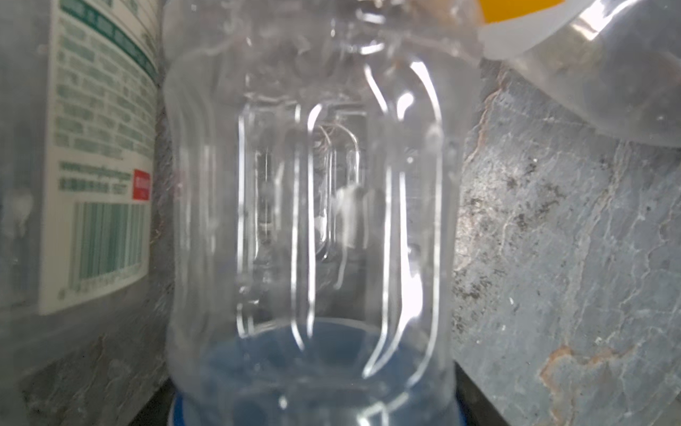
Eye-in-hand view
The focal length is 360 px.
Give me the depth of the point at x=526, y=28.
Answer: 0.074 m
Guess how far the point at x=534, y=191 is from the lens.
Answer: 0.121 m
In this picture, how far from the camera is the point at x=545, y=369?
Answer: 0.126 m
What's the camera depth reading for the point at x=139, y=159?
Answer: 0.075 m
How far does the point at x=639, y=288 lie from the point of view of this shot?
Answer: 0.128 m
